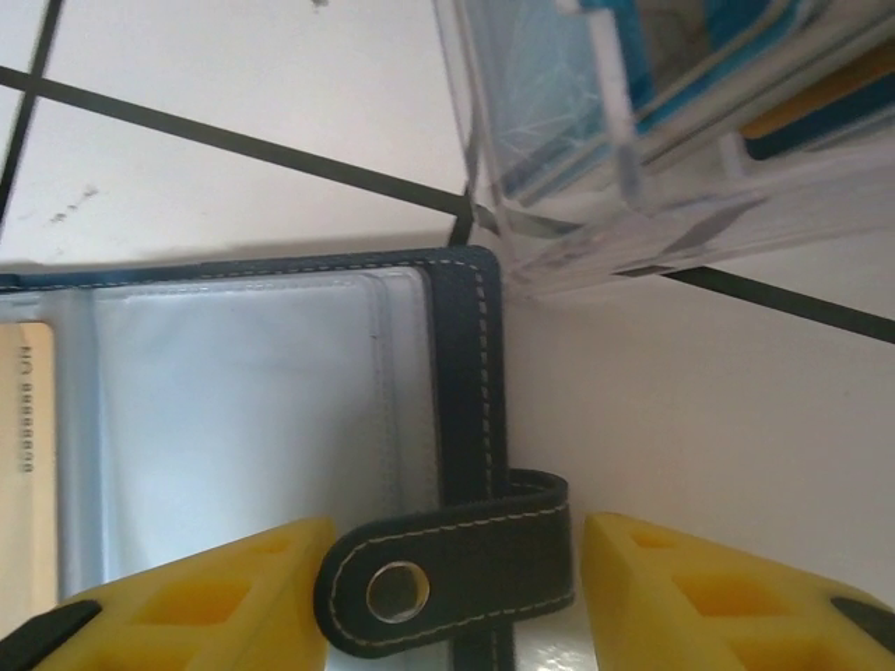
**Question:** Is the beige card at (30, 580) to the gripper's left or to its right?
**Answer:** left

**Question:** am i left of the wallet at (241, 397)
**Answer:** no

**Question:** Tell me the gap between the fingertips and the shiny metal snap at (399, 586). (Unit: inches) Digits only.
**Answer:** 0.5

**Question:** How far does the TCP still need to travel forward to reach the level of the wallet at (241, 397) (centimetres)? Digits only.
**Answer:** 1.8

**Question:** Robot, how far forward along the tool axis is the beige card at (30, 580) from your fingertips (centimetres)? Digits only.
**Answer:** 0.7

